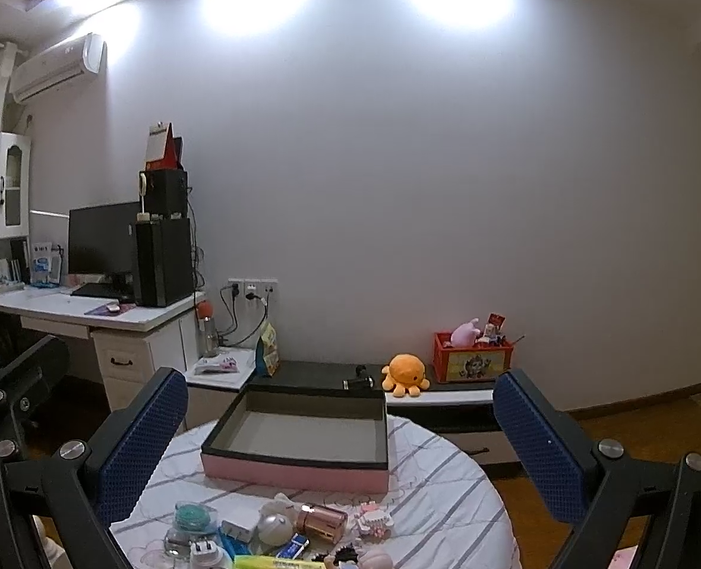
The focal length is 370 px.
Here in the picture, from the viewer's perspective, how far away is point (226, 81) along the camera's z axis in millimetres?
1500

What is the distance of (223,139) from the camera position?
1552 mm

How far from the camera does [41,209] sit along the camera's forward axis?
170.1cm

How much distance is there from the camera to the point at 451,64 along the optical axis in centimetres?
142.4

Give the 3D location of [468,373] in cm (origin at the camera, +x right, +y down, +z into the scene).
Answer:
(49.3, 37.3, 144.9)

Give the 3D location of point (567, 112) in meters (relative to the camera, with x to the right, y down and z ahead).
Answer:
(1.071, -0.823, 1.419)

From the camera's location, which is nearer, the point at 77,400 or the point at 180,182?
the point at 180,182

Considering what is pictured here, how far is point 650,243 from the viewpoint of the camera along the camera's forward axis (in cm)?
149.0

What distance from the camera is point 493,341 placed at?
149.6 centimetres

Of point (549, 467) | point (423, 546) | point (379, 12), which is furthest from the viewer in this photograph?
point (379, 12)

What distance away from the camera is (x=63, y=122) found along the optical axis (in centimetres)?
159.0

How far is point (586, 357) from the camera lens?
5.332 feet

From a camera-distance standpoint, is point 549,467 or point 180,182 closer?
point 549,467

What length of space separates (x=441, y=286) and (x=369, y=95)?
91.5 centimetres

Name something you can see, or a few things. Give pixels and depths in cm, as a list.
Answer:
- teal disc (191, 518): 34.0 cm
- red crate (473, 364): 144.2 cm
- round bench (441, 467): 51.2 cm
- white plug adapter (210, 562): 27.9 cm
- yellow highlighter (280, 566): 29.8 cm
- rose-gold cylinder (323, 521): 37.2 cm

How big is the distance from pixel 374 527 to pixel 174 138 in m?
1.632

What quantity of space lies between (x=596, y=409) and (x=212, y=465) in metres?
2.044

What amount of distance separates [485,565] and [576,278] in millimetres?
1609
